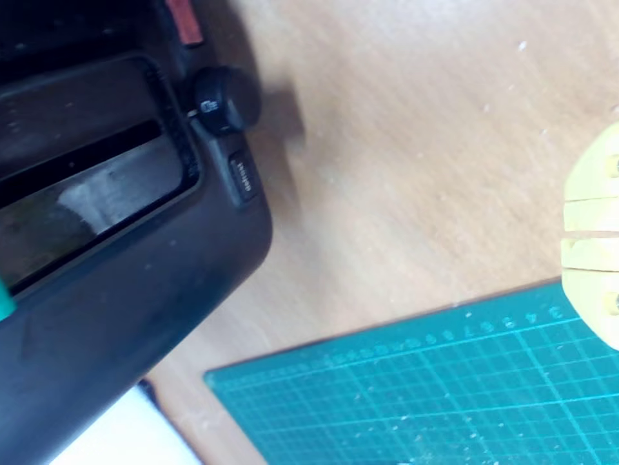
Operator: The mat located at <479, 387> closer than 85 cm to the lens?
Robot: Yes.
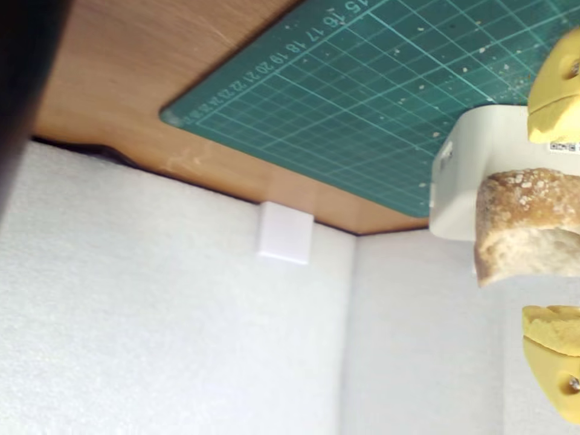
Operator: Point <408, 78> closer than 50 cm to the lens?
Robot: Yes.
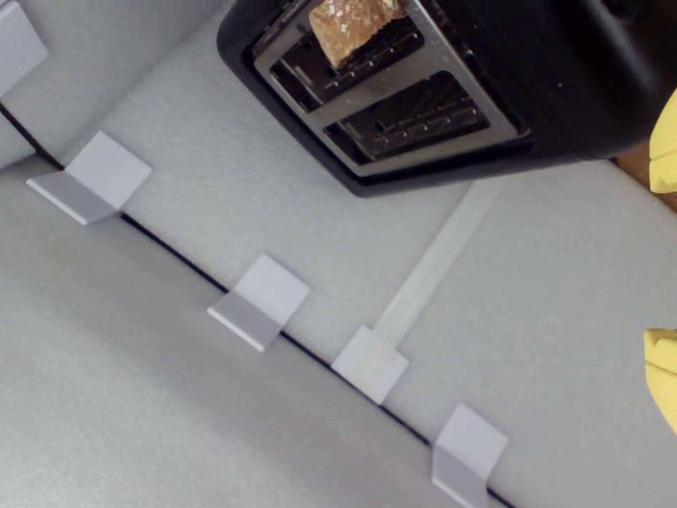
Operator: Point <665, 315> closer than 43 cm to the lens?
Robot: No.
